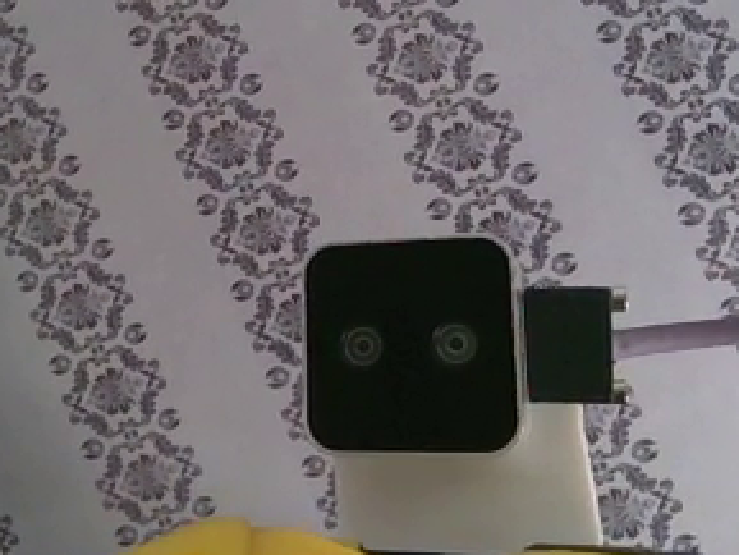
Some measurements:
Operator: the camera and the spot at (418, 517) more than 50 cm apart? Answer yes or no.
Robot: no
Operator: i need the depth for the spot at (320, 510)
(Unit: centimetres)
Robot: about 64.5 cm
Operator: Which object has the greater depth, the spot at (121, 331) or the spot at (507, 548)?
Robot: the spot at (121, 331)
Operator: Work out how far the spot at (216, 303) is from the camera's viewpoint. (Unit: centimetres)
Robot: about 64.4 cm
Operator: Tell me how far into the scene the spot at (180, 418) sits, measured from the camera. (Unit: centimetres)
Robot: about 64.9 cm
Operator: distance from camera to the spot at (346, 62)? (Unit: centimetres)
Robot: about 63.2 cm
